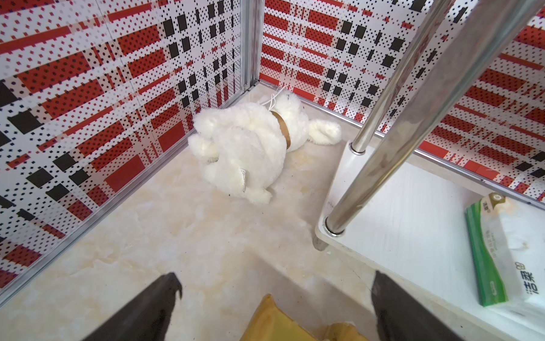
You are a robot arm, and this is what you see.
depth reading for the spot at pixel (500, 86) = 396 millimeters
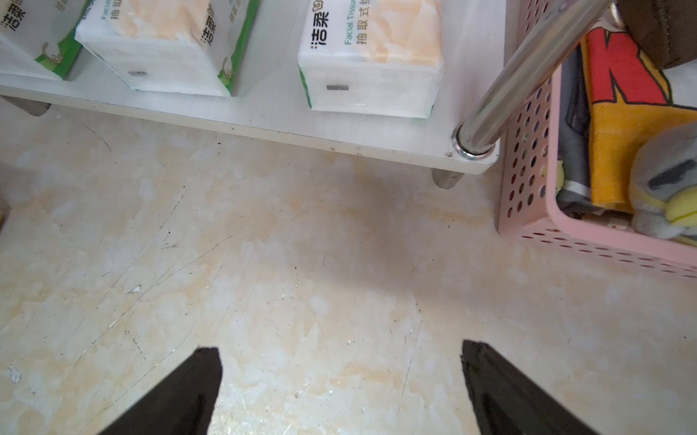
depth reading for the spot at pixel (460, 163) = 201 millimeters
